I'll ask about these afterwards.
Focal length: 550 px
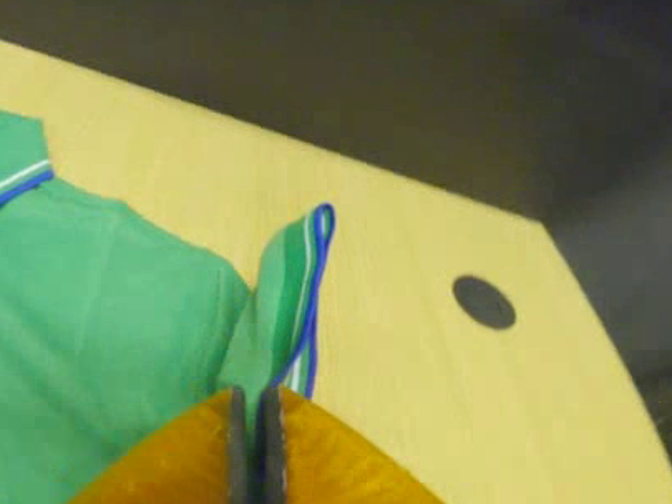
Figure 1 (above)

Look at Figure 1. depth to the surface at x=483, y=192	46 cm
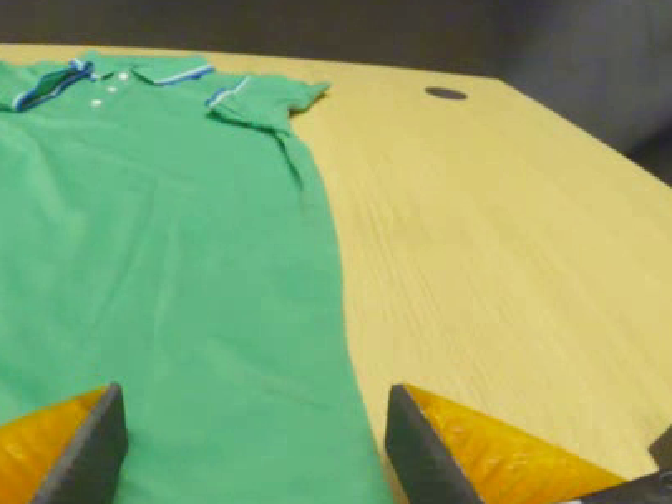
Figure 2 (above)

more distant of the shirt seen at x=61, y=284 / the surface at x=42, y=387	the shirt seen at x=61, y=284
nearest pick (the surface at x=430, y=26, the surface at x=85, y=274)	the surface at x=85, y=274
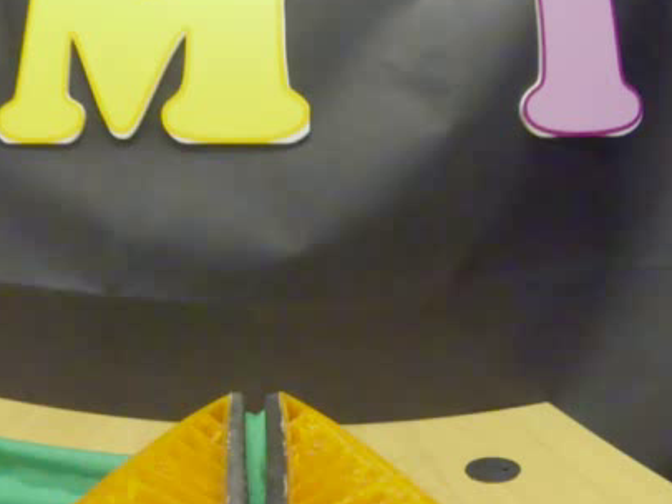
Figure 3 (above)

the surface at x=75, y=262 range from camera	49 cm
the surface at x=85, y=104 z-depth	48 cm
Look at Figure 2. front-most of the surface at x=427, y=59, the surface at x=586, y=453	the surface at x=586, y=453
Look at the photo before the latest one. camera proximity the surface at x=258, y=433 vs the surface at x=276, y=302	the surface at x=258, y=433
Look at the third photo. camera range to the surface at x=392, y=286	53 cm
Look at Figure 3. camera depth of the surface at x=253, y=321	52 cm
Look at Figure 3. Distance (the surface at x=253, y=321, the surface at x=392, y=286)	14 cm
